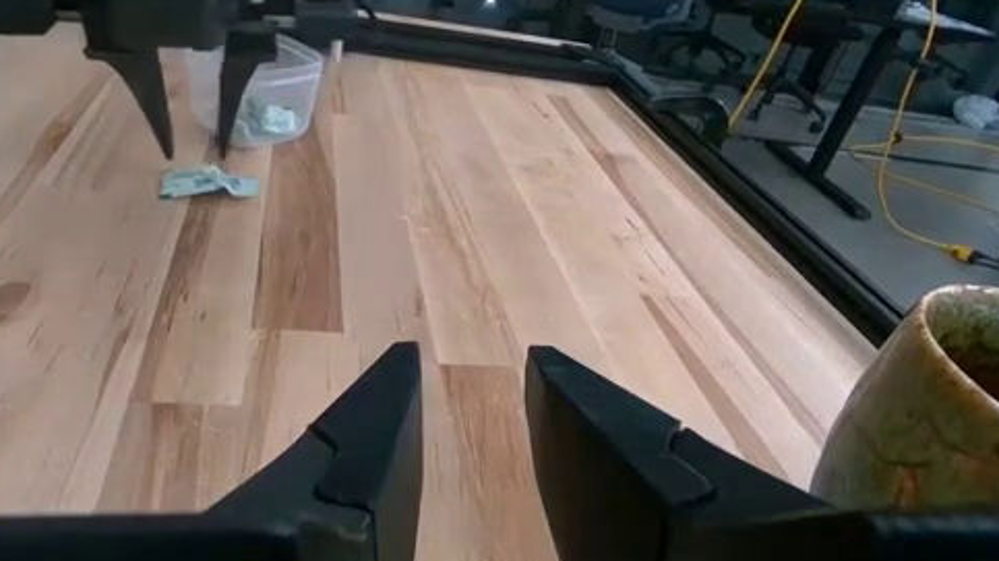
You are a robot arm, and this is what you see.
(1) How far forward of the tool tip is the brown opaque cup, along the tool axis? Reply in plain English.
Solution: Along the gripper's pointing direction, the brown opaque cup lies ahead of the fingertips by 2.2 in.
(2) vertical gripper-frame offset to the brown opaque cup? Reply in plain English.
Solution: According to the wrist camera, the brown opaque cup sits relative to the claw's center line at 2.1 in down.
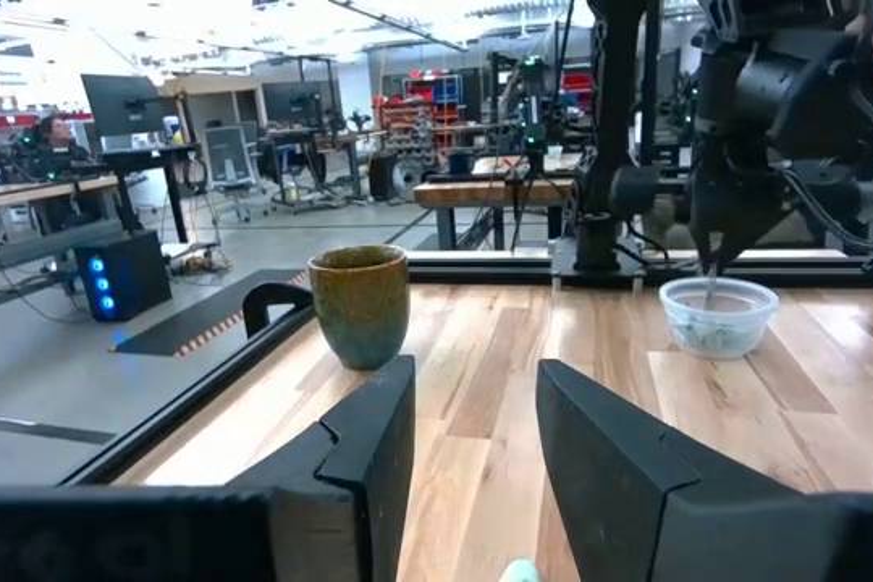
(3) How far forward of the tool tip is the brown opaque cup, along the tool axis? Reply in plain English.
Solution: Along the gripper's pointing direction, the brown opaque cup lies ahead of the fingertips by 14.9 in.
